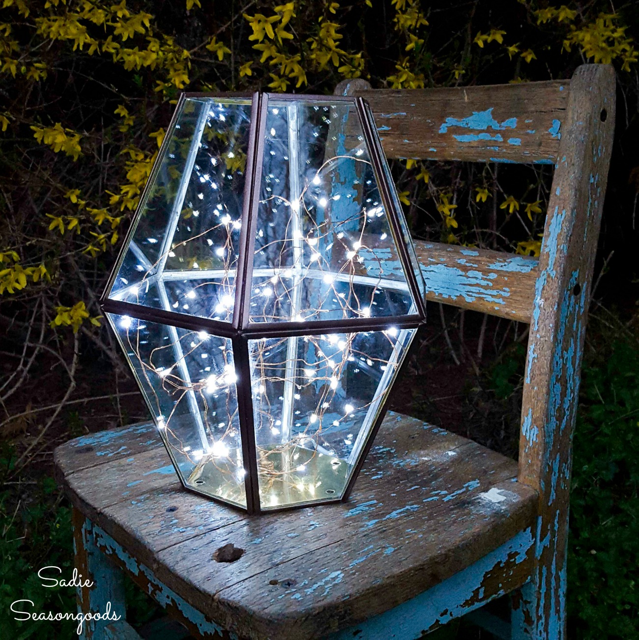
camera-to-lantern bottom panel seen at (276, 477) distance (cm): 77.3
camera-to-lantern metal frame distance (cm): 65.8
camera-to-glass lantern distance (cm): 80.1
